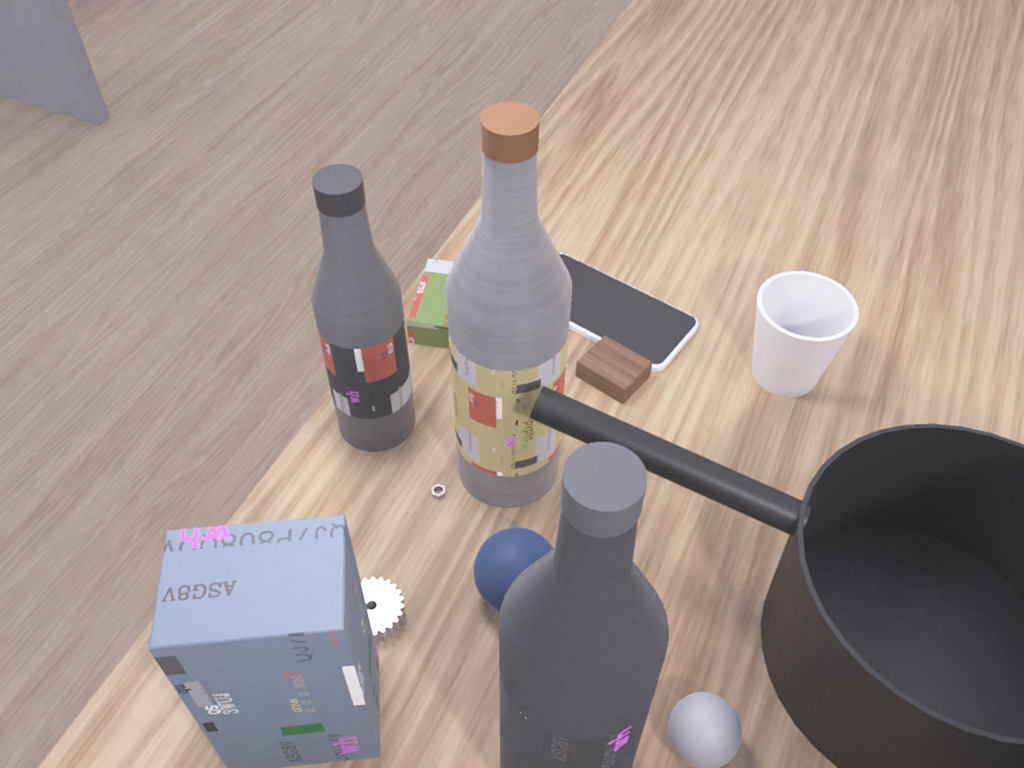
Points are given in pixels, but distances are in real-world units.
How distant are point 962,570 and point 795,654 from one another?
0.579ft

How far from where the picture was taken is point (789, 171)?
0.941m

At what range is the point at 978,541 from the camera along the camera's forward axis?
637 mm

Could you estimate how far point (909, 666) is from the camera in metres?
0.594

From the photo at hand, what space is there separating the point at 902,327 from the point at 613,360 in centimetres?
26.1

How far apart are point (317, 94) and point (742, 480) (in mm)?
2422

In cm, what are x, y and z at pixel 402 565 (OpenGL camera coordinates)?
(-7.6, -12.6, -64.4)

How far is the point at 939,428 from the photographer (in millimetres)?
580

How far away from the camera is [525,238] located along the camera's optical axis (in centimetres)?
51.3

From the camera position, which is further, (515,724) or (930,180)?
(930,180)

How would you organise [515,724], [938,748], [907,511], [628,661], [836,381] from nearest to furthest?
[628,661] → [515,724] → [938,748] → [907,511] → [836,381]

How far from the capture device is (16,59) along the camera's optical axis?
2.518m

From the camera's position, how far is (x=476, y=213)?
35.21 inches

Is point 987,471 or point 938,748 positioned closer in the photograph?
point 938,748

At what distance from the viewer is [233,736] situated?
510 millimetres

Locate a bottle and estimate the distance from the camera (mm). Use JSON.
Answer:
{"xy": [507, 322], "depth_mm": 532}

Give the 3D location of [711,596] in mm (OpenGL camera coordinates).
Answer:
(135, -144, -630)

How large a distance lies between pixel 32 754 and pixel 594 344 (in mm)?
1231
